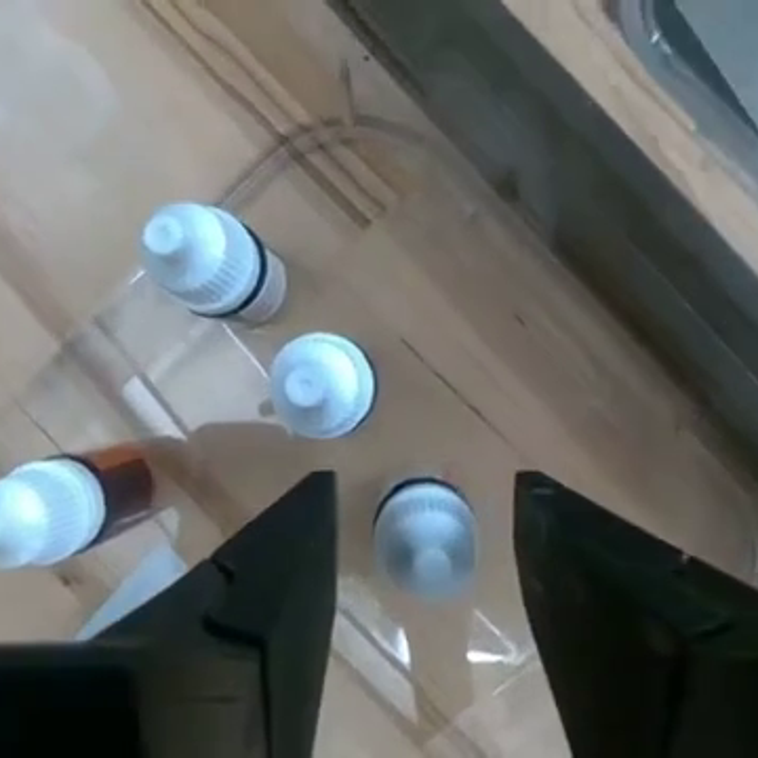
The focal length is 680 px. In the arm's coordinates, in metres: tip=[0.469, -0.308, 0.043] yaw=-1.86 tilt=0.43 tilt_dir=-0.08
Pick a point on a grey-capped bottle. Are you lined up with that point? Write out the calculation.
Grey-capped bottle: at (422, 531)
Going straight down, the gripper lands at: (433, 496)
Gap right in the image ~ -0.002 m
Gap up in the image ~ -0.005 m
Image right, in the arm's axes = (cos(yaw), sin(yaw)) = (cos(-1.86), sin(-1.86)) = (-0.285, -0.958)
Image up, in the arm's axes = (-sin(yaw), cos(yaw)) = (0.958, -0.285)
Move = gap right * image right + gap up * image up = -0.002 * (-0.285, -0.958) + (-0.005) * (0.958, -0.285) = (-0.004, 0.003) m
Goal = tip + move = (0.469, -0.308) + (-0.004, 0.003) = (0.465, -0.305) m
Length of the move = sqrt((-0.004)**2 + 0.003**2) = 0.005 m
Lined up (within 0.02 m)? 0.005 < 0.02, so yes
